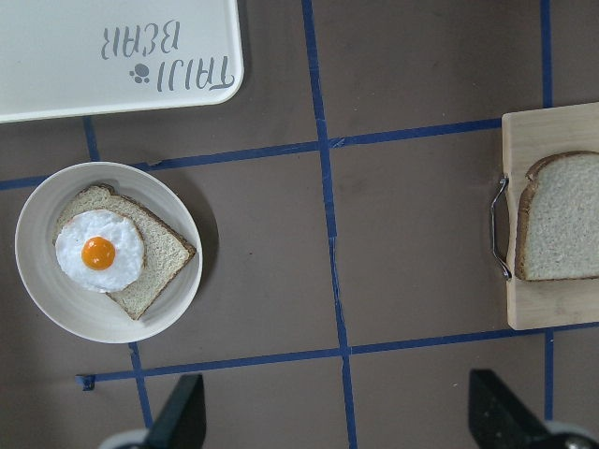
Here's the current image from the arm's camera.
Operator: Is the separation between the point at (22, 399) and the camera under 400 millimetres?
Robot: no
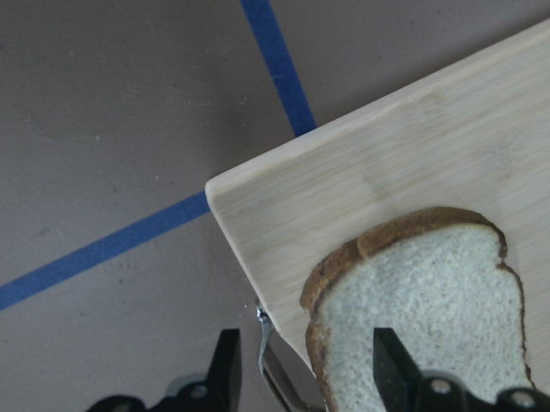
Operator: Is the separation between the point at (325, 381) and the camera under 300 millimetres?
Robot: yes
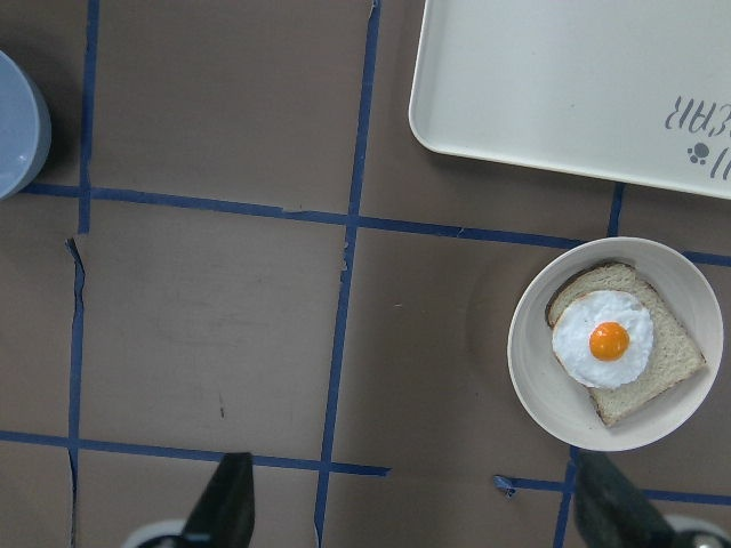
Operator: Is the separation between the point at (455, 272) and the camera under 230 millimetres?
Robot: no
